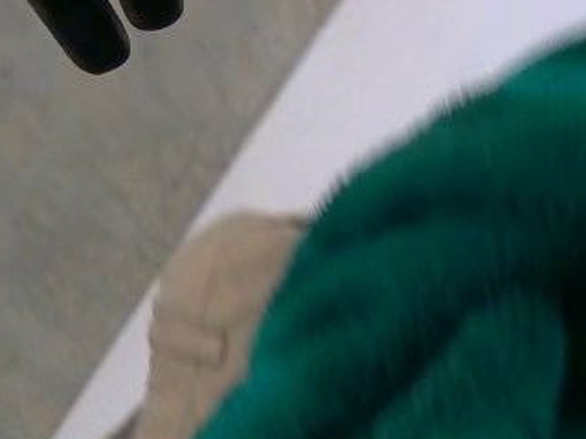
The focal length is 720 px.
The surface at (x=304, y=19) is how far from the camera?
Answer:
0.596 m.
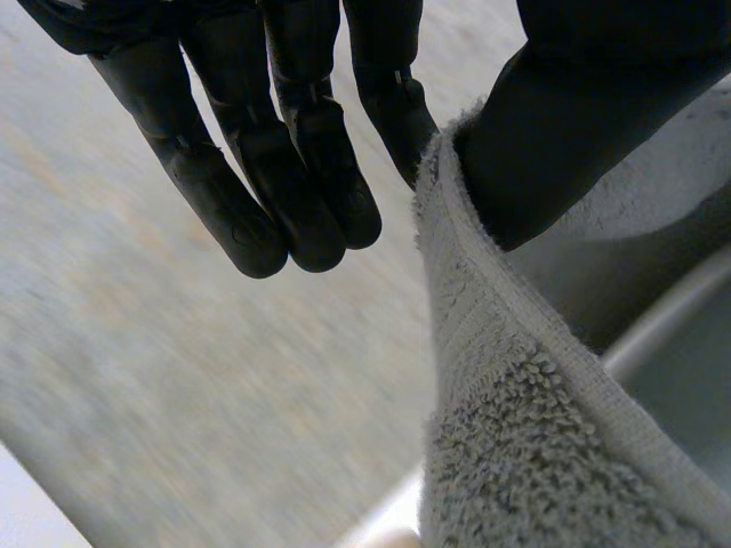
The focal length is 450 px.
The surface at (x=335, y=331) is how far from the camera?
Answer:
0.568 m.
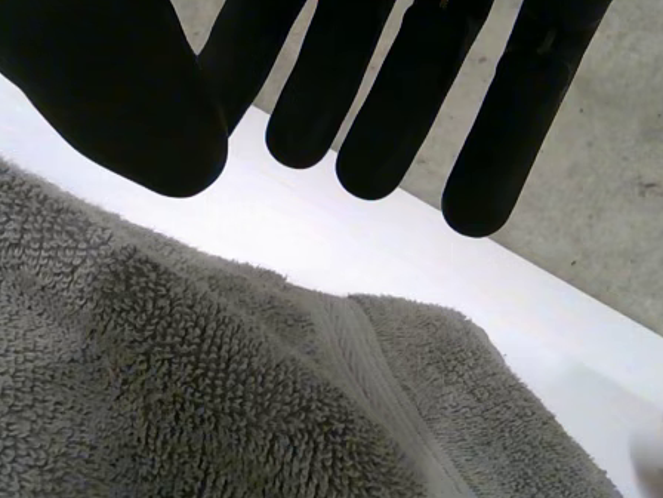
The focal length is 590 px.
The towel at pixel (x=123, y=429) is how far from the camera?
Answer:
0.134 m.
